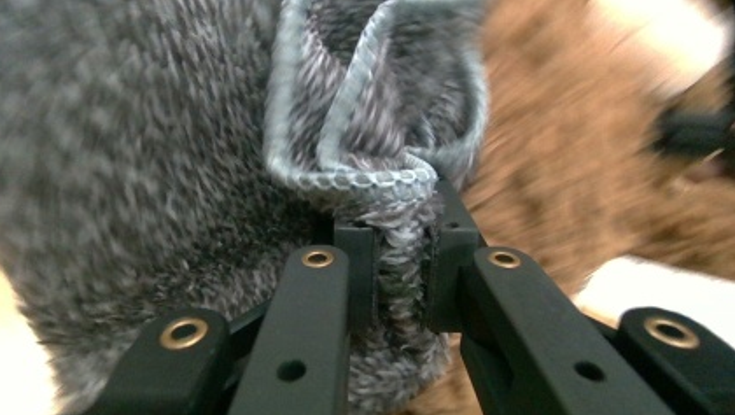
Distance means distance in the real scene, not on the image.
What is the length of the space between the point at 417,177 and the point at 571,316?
42 mm

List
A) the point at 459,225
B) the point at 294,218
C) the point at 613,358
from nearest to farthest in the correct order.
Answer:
the point at 613,358, the point at 459,225, the point at 294,218

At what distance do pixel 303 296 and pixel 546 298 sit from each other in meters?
0.042

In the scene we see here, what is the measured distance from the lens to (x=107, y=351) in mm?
101

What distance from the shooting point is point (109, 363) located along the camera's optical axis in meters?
0.100

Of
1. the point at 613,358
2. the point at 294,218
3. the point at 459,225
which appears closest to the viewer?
the point at 613,358

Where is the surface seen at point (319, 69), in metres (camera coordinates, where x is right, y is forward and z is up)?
(-0.012, 0.098, 0.036)

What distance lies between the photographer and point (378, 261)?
3.54 inches

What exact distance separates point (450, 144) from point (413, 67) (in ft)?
0.087

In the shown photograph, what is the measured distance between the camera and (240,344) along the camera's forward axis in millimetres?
71

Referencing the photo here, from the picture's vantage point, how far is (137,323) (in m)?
0.104

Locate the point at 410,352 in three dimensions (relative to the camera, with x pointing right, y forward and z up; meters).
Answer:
(0.011, 0.099, -0.038)

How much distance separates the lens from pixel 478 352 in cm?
7.6

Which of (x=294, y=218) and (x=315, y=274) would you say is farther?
(x=294, y=218)

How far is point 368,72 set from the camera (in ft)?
0.321

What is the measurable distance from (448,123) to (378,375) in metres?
0.079

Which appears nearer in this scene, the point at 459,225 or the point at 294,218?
the point at 459,225

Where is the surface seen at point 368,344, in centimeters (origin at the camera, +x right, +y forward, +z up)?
(0.0, 9.7, -3.5)

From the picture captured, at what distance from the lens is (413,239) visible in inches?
3.55

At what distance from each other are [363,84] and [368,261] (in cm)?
4.5

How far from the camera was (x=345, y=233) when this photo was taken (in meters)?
0.086
